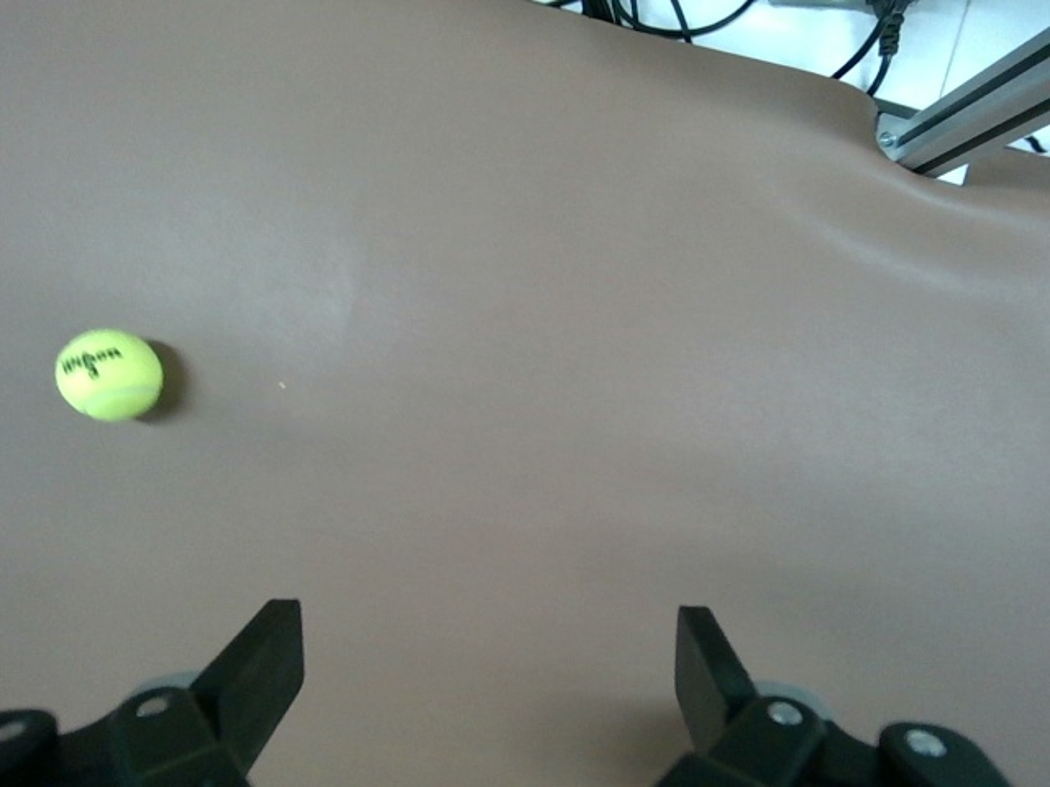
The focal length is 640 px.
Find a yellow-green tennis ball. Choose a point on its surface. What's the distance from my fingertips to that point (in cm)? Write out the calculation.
Where the fingertips would meet: pixel (490, 640), depth: about 16.4 cm
Yellow-green tennis ball: pixel (107, 369), depth: about 46.1 cm
Ahead = object depth - fingertip depth = 46.1 - 16.4 = 29.7 cm
Right of the fingertips: about -29.9 cm
Down from the fingertips: about -8.5 cm
Total distance = sqrt(ahead^2 + right^2 + down^2) = sqrt(29.7^2 + (-29.9)^2 + (-8.5)^2) = 43.0 cm
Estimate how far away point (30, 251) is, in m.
0.514
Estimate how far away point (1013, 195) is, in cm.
51.7
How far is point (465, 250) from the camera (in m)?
0.516
